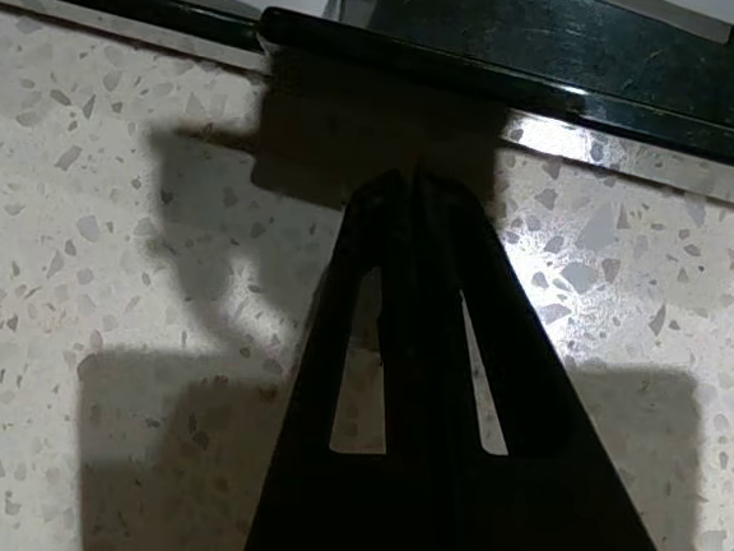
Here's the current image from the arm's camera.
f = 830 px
[request] For this photo, is the spot at (491, 79) or the spot at (514, 12) closer to the camera? Reply in plain English.
[reply] Out of the spot at (491, 79) and the spot at (514, 12), closest to the camera is the spot at (491, 79).
[request] How far from the camera would you say the spot at (625, 220) is in inches? Reply in plain English.
[reply] The depth of the spot at (625, 220) is 6.0 in.
[request] So how far away from us is the spot at (723, 449) in this picture in inches? Reply in plain English.
[reply] In camera coordinates, the spot at (723, 449) has a depth of 5.9 in.
[request] Looking at this photo, what's the depth of the spot at (227, 258) in inches? Reply in plain English.
[reply] Measured from the camera, the spot at (227, 258) is 6.1 in away.
[request] Estimate depth: the spot at (487, 142). [inches] Reply in plain English.
[reply] In camera coordinates, the spot at (487, 142) has a depth of 6.0 in.
